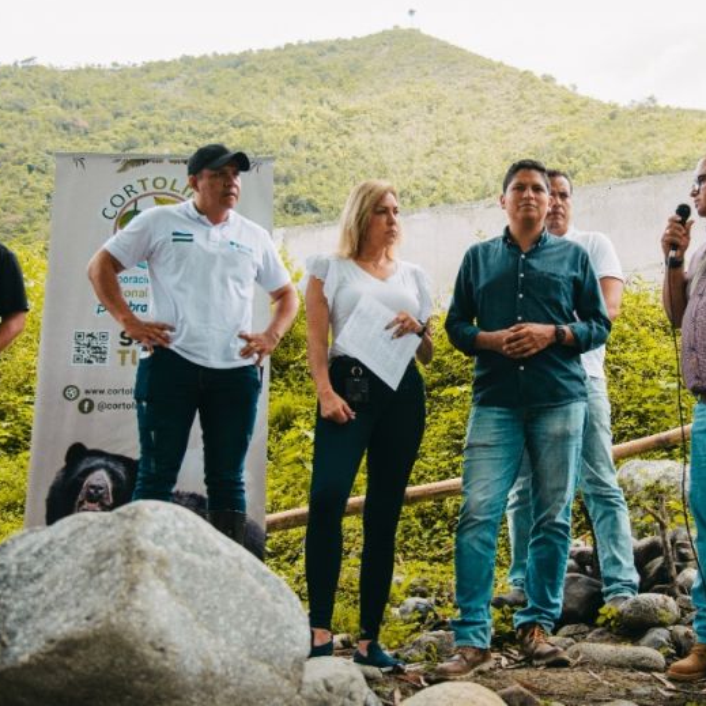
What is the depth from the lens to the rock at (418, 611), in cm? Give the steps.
Edges: (394, 610), (435, 609)
Real size across the line of sight ≈ 20.8 cm
Size in pixels = √((435 − 394)² + (610 − 609)²) = 41 px
Focal length ≈ 1040 px
Distance from the camera = focal length × real size / size in pixels = 1040 × 20.8 / 41 = 527.6 cm
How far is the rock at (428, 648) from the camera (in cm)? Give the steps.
Edges: (395, 652), (453, 644)
Real size across the line of sight ≈ 25.2 cm
Size in pixels = √((453 − 395)² + (652 − 644)²) = 59 px
Distance from the camera = focal length × real size / size in pixels = 1040 × 25.2 / 59 = 444.2 cm
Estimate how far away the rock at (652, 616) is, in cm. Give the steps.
Edges: (617, 621), (677, 603)
Real size across the line of sight ≈ 28.1 cm
Size in pixels = √((677 − 617)² + (621 − 603)²) = 63 px
Distance from the camera = focal length × real size / size in pixels = 1040 × 28.1 / 63 = 463.9 cm
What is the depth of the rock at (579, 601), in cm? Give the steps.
Edges: (581, 574), (581, 623)
Real size across the line of sight ≈ 23.6 cm
Size in pixels = 623 − 574 = 49 px
Distance from the camera = focal length × real size / size in pixels = 1040 × 23.6 / 49 = 500.9 cm
